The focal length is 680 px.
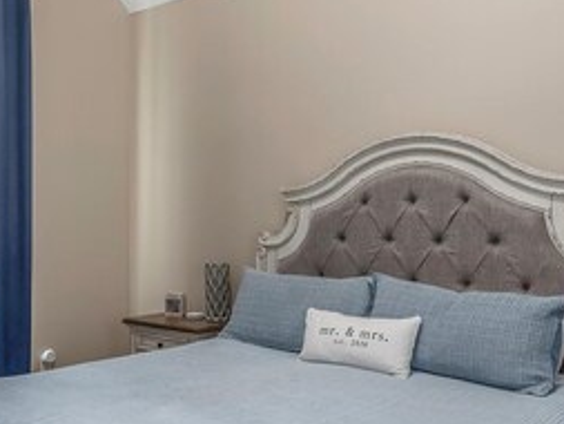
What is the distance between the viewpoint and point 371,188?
10.2 ft

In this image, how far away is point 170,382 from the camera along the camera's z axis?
7.03ft

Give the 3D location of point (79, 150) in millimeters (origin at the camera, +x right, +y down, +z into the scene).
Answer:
(-1179, -350, 3840)

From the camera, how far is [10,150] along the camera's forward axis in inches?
133

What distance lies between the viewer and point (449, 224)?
9.43 ft

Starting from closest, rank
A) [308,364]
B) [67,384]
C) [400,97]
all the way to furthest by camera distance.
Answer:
[67,384]
[308,364]
[400,97]

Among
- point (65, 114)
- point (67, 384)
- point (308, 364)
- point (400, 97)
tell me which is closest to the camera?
point (67, 384)

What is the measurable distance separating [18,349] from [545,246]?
2.53 meters

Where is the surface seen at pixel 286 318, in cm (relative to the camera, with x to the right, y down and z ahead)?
(1, 44, 279)

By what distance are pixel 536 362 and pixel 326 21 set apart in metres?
1.93

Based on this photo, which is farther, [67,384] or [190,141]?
[190,141]

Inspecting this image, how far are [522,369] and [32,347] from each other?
2.53 m

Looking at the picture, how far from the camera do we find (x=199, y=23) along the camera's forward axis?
12.8 feet

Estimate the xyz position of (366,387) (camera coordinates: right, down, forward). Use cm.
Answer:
(26, 56, 218)

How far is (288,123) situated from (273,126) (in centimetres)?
10

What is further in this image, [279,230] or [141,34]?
[141,34]

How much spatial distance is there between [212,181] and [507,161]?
1657 mm

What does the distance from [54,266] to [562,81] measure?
2657mm

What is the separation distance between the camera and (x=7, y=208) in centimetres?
336

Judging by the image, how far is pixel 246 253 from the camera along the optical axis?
368cm

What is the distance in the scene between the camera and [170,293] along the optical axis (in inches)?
154

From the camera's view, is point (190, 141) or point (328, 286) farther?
point (190, 141)

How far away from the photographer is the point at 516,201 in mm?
2748
